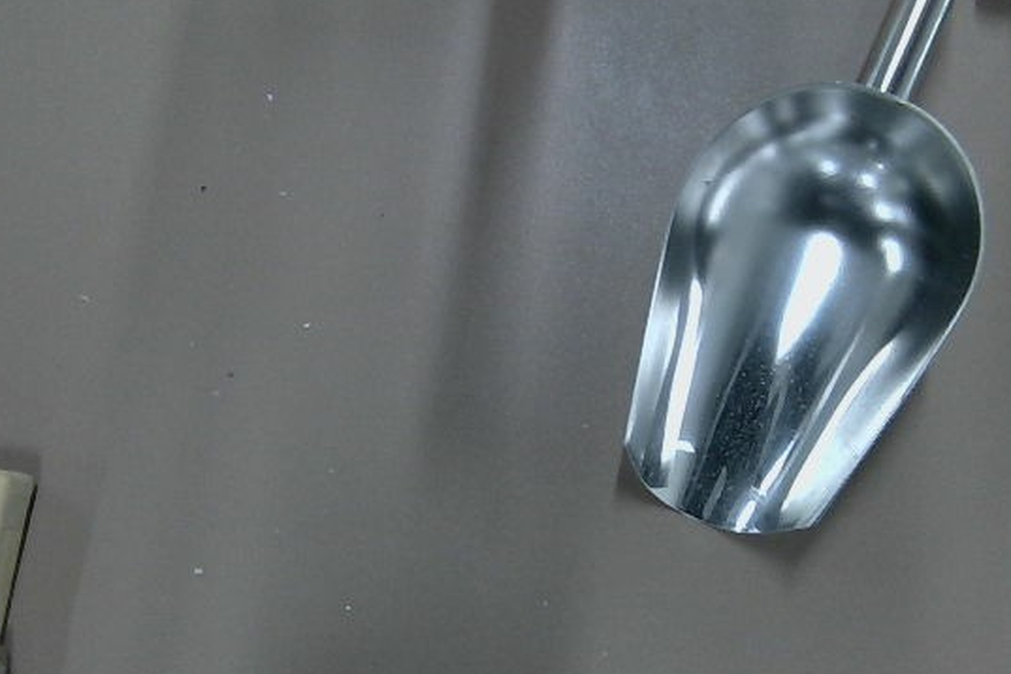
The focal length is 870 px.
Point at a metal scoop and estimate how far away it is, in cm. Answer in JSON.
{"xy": [823, 247], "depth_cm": 29.1}
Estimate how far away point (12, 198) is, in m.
0.335
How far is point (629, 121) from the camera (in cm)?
32.9
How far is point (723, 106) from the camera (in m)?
0.329
